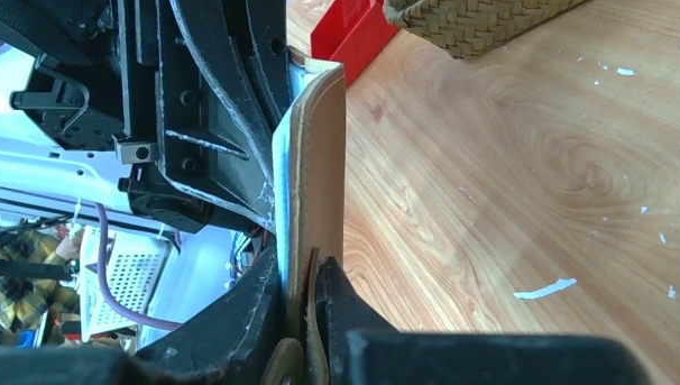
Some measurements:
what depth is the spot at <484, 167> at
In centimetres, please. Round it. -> Around 28 cm.
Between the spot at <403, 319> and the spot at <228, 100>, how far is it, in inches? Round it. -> Around 8 in.
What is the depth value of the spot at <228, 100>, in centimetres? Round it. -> Around 18 cm.
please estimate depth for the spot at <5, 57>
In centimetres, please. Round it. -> Around 31 cm.
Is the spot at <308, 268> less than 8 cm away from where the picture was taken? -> No.
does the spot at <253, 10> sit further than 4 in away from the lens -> Yes.
